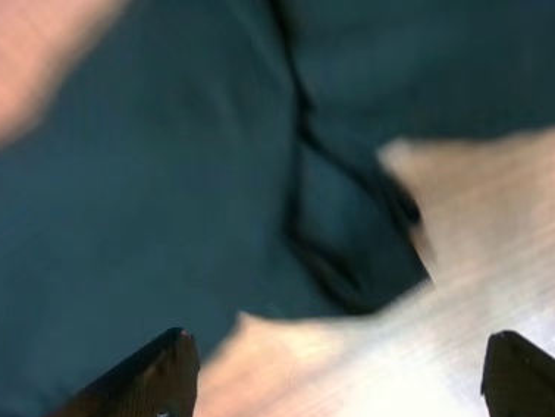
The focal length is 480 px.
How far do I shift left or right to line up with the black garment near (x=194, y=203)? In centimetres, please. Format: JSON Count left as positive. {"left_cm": 8.0}
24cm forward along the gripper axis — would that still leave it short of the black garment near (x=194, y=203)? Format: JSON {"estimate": false}
